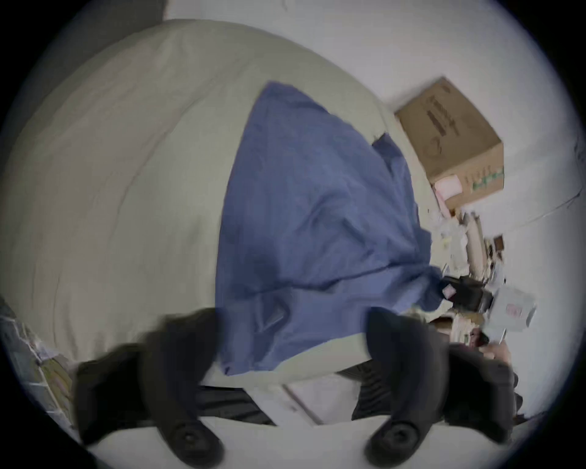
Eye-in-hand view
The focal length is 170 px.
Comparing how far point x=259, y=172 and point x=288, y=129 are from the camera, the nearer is point x=259, y=172.
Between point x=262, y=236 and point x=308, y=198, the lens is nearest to point x=262, y=236.
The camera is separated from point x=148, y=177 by 12.2 centimetres.
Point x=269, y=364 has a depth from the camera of 13.3 centimetres.
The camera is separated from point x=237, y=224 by 15.8 centimetres.
